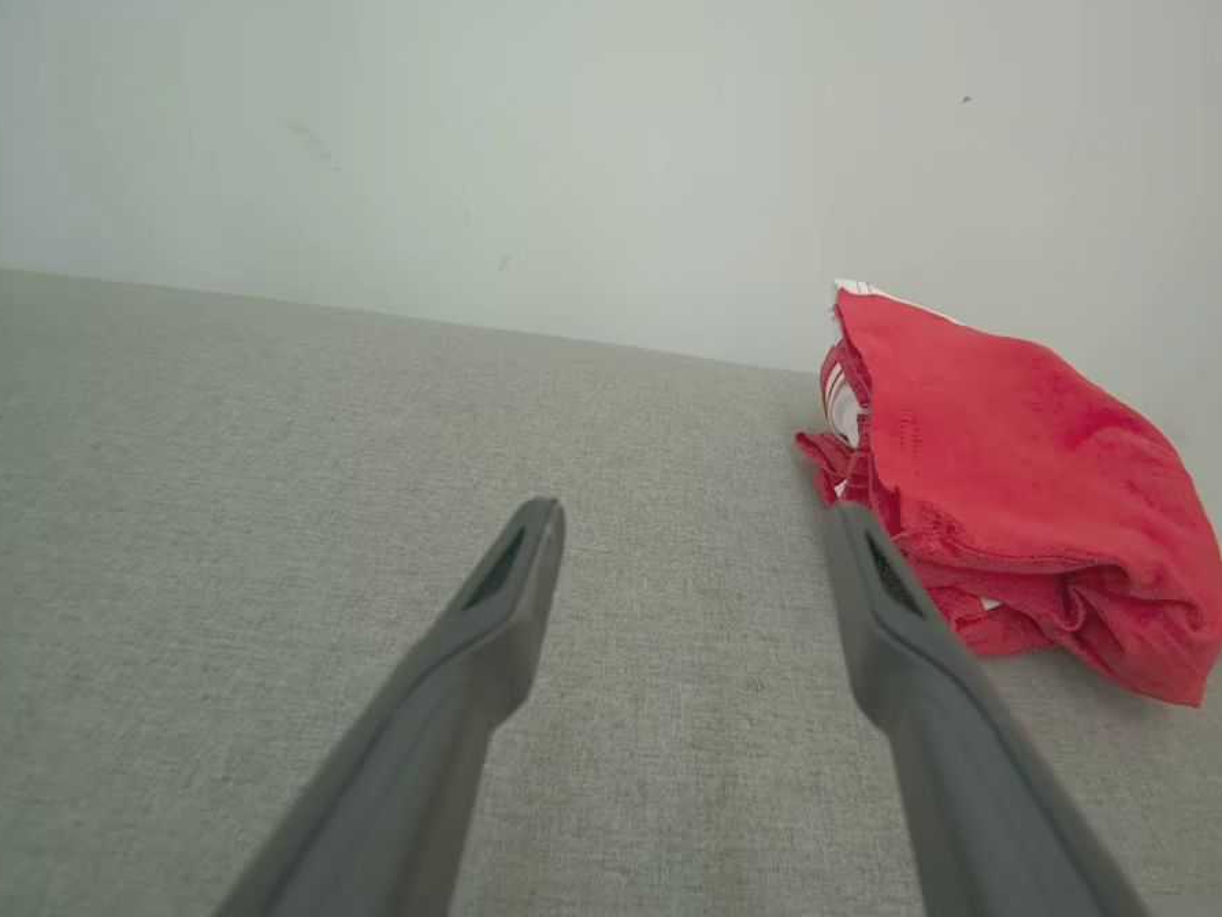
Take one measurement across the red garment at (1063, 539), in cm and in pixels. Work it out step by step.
Actual size ~ 19.5 cm
Opposite edges: (838, 310), (1203, 682)
Size in the image = sqrt((1203 - 838)**2 + (682 - 310)**2) = 521 px
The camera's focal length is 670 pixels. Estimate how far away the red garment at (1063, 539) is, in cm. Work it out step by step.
Distance from the camera = focal length * actual size / size in the image = 670 * 19.5 / 521 = 25.1 cm
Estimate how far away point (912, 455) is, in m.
0.245
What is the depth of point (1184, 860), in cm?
20.4
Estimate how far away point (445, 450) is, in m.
0.322
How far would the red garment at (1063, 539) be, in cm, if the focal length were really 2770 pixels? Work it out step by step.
Distance from the camera = focal length * actual size / size in the image = 2770 * 19.5 / 521 = 103.7 cm
